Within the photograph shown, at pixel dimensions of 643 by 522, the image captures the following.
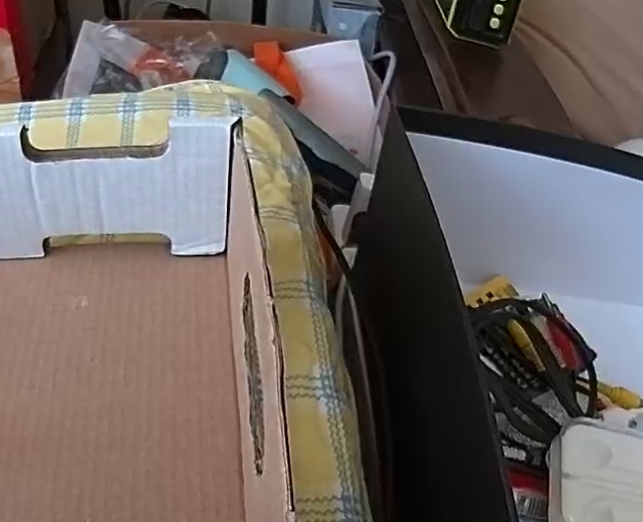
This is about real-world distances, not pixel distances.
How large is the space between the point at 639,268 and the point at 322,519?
0.305 metres

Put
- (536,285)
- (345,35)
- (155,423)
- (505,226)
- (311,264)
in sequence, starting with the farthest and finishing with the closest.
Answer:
(345,35) > (536,285) > (505,226) > (311,264) > (155,423)

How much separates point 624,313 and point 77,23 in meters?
0.904

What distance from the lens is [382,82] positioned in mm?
731

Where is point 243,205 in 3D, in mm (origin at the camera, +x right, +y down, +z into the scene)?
(-25, -19, 201)

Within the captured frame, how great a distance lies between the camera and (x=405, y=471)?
222 mm

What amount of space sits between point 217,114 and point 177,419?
10.8cm

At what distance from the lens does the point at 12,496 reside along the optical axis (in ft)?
0.523

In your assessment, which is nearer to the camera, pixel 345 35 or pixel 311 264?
pixel 311 264

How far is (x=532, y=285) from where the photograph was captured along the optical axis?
1.248 ft

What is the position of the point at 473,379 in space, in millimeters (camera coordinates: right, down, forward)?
(46, 34, 178)

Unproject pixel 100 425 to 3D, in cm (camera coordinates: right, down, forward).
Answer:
(-7.1, 5.2, 18.3)

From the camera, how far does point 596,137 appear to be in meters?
0.737

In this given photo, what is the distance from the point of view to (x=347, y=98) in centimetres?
70.9

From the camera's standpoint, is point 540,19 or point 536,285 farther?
point 540,19

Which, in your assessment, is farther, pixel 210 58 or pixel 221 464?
pixel 210 58

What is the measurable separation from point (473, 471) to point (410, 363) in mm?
72

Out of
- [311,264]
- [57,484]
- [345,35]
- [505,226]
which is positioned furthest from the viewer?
[345,35]

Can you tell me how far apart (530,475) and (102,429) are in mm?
196

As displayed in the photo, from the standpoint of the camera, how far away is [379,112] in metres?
0.699

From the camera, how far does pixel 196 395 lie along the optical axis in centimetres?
19.7

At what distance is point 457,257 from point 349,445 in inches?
7.44

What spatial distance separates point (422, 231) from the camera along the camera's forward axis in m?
0.238
